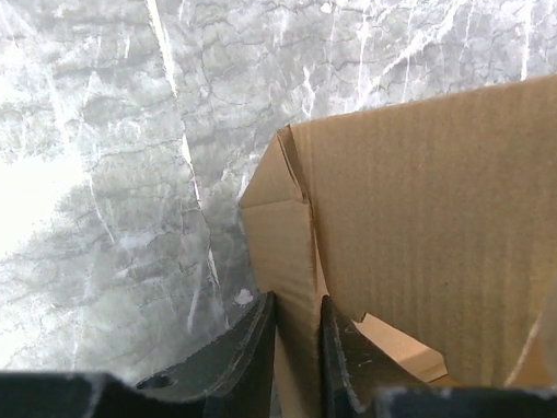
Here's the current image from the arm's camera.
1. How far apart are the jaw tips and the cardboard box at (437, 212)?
From the fingertips, the distance to the cardboard box at (437, 212) comes to 0.064 m.
